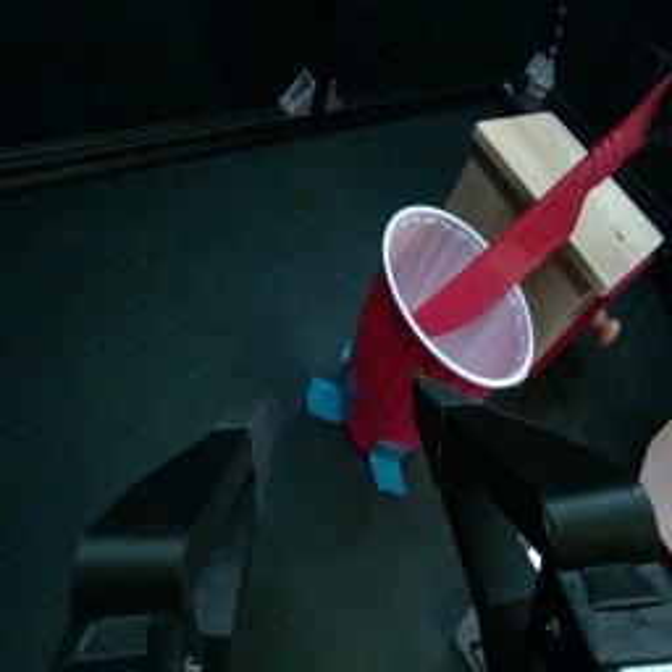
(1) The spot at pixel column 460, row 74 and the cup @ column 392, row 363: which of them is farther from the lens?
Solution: The spot at pixel column 460, row 74, I'd say.
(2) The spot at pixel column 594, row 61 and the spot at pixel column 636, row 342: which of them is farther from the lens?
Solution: The spot at pixel column 594, row 61, I'd say.
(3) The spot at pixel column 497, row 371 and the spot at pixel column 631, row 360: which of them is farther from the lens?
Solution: The spot at pixel column 631, row 360, I'd say.
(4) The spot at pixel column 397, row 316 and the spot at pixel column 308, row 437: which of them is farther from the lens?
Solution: The spot at pixel column 308, row 437, I'd say.
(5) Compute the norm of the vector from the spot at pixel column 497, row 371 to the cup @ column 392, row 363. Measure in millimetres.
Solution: Estimated: 64 mm.
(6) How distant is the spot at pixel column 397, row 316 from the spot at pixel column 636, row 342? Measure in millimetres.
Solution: Somewhere around 438 mm.
